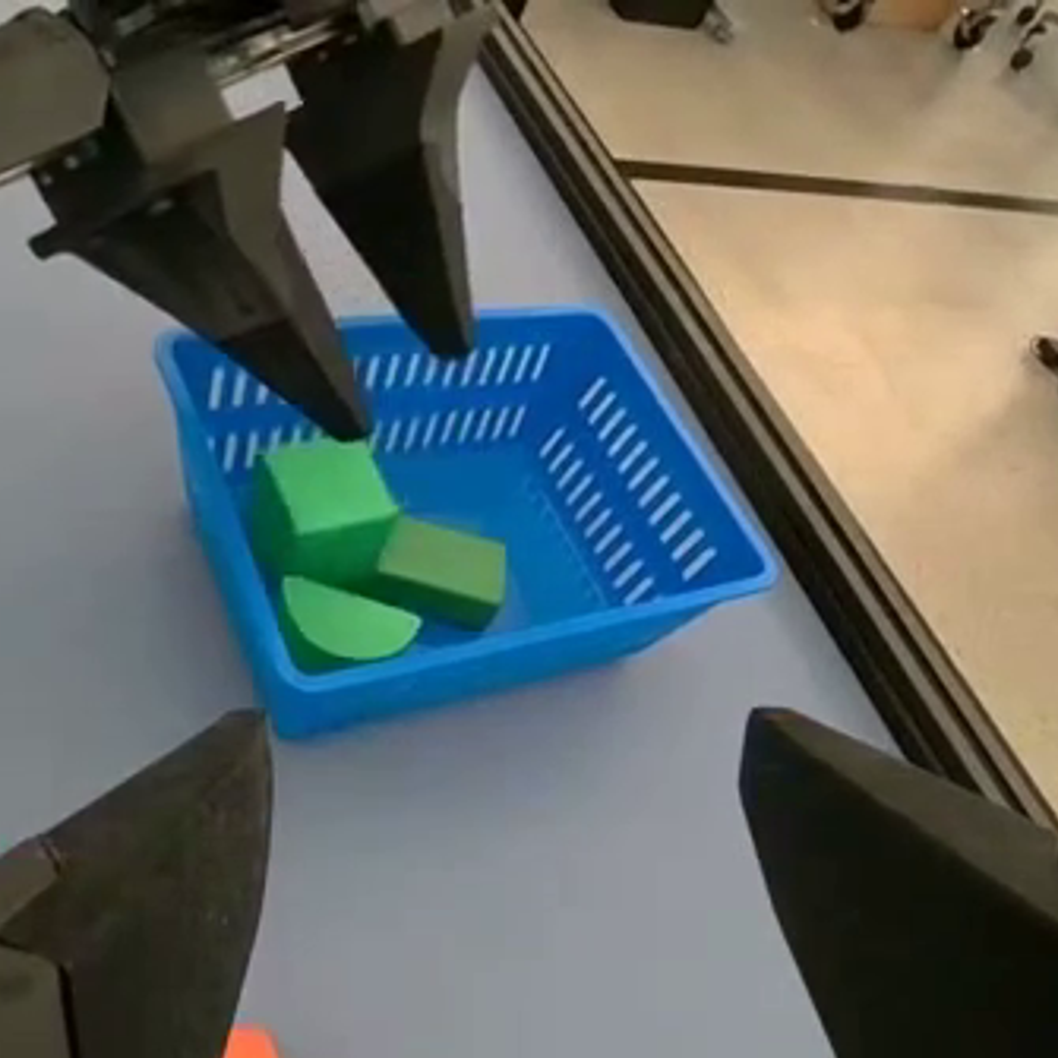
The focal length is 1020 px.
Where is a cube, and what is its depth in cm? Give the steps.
Pixel: (443, 566)
Edges: (427, 617), (454, 529)
Size in the image = √((454 − 427)² + (617 − 529)²) = 92 px
Physical size ≈ 2.8 cm
Distance = focal length × physical size ÷ size in the image = 1020 × 2.8 ÷ 92 = 31.0 cm
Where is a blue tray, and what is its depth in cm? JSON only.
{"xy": [541, 456], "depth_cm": 35.3}
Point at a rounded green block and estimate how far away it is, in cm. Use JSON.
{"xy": [345, 630], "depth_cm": 26.2}
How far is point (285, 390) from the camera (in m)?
0.224
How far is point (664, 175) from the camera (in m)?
2.277
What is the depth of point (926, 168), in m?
2.703
